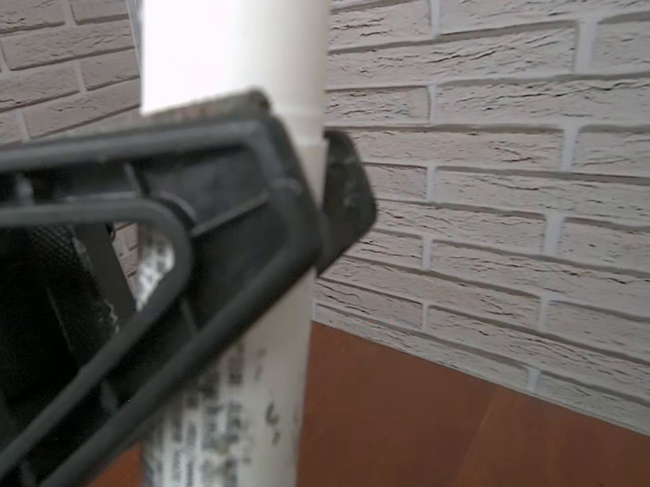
Q1. What's the z-distance of the spot at pixel x=476, y=284 from the camera?
A1. Estimated at 654 millimeters.

Q2. closer one? the spot at pixel x=246, y=7 / the spot at pixel x=394, y=2
A2. Should be the spot at pixel x=246, y=7.

Q3. For the log: distance between the spot at pixel x=476, y=284 and the spot at pixel x=377, y=319?
A3. My estimate is 159 millimeters.

Q4. The spot at pixel x=246, y=7 is how far from the spot at pixel x=424, y=284?
A4. 660 millimeters or so.

Q5. What's the camera depth reading for the spot at pixel x=245, y=466?
A5. I'd say 59 millimeters.

Q6. Need depth of the spot at pixel x=614, y=243 from the camera.
A6. Estimated at 565 millimeters.

